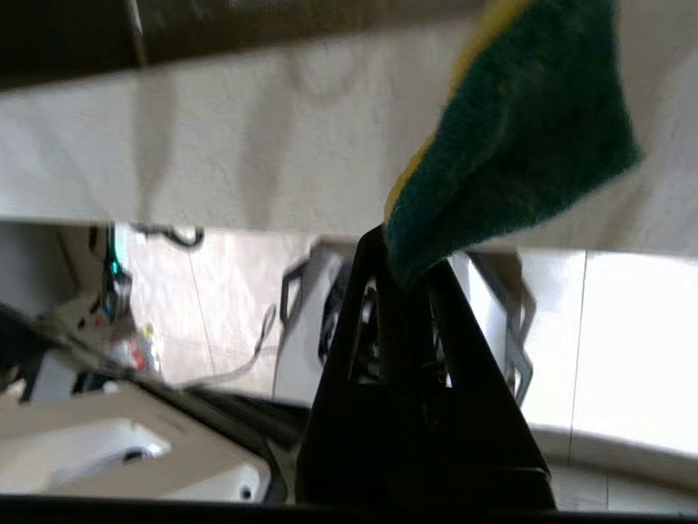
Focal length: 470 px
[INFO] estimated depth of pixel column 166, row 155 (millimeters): 309
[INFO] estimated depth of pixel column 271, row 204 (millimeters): 282
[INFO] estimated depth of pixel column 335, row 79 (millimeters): 237
